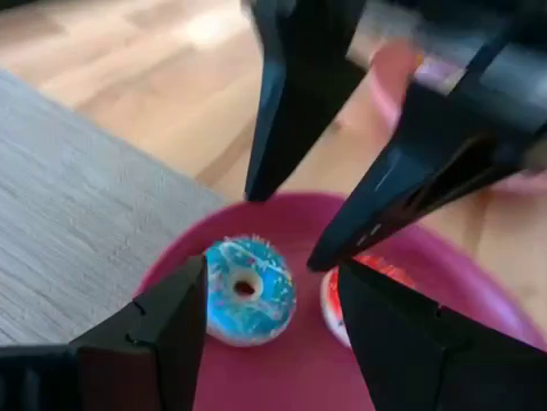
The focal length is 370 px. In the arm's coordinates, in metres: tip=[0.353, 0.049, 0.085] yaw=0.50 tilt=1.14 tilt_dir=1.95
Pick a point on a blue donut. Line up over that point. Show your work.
Blue donut: at (250, 304)
Going straight down, the gripper lands at: (224, 372)
Gap right in the picture ≈ 0.005 m
Gap up in the picture ≈ 0.019 m
Picture right, in the arm's axes = (cos(yaw), sin(yaw)) = (cos(0.50), sin(0.50)) = (0.878, 0.479)
Picture up, in the arm's axes = (-sin(yaw), cos(yaw)) = (-0.479, 0.878)
Move = gap right × picture right + gap up × picture up = 0.005 × (0.878, 0.479) + 0.019 × (-0.479, 0.878) = (-0.005, 0.019) m
New position = tip + move = (0.353, 0.049) + (-0.005, 0.019) = (0.348, 0.068) m
Distance to move = √((-0.005)² + 0.019²) = 0.01965 m
Already lined up (within 0.02 m)? 0.01965 < 0.02, so yes
